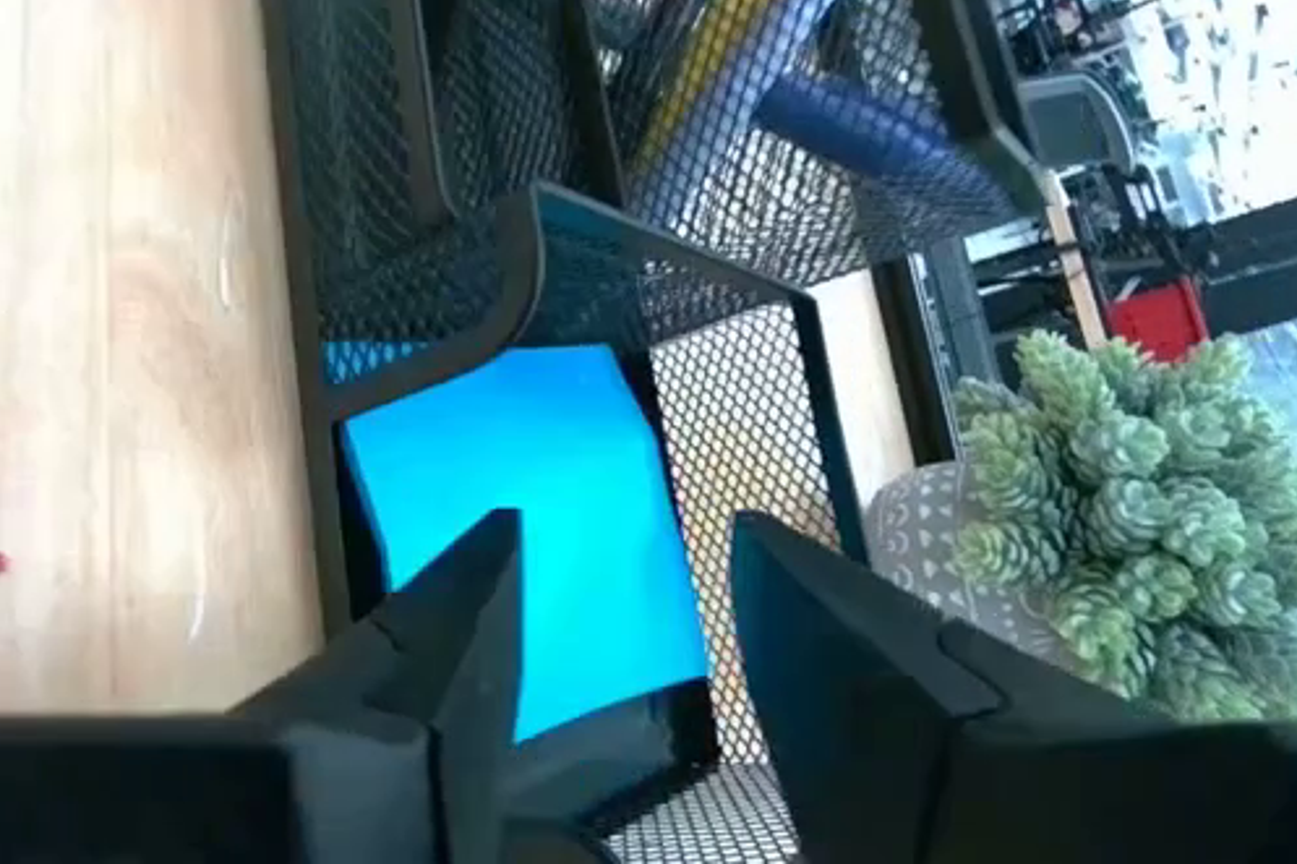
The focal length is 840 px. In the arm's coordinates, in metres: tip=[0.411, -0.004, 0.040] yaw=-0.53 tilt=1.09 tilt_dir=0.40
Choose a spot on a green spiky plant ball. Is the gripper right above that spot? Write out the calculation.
Green spiky plant ball: pixel (1149, 494)
Spot straight below the gripper: (367, 595)
Gap right in the picture ~ 0.196 m
Gap up in the picture ~ 0.048 m
Picture right, in the arm's axes = (cos(yaw), sin(yaw)) = (cos(-0.53), sin(-0.53)) = (0.863, -0.506)
Picture up, in the arm's axes = (-sin(yaw), cos(yaw)) = (0.506, 0.863)
Move = gap right * picture right + gap up * picture up = 0.196 * (0.863, -0.506) + 0.048 * (0.506, 0.863) = (0.193, -0.058) m
Goal = tip + move = (0.411, -0.004) + (0.193, -0.058) = (0.604, -0.062) m
Distance to move = sqrt(0.193**2 + (-0.058)**2) = 0.202 m
Lined up (within 0.02 m)? 0.202 >= 0.02, so no
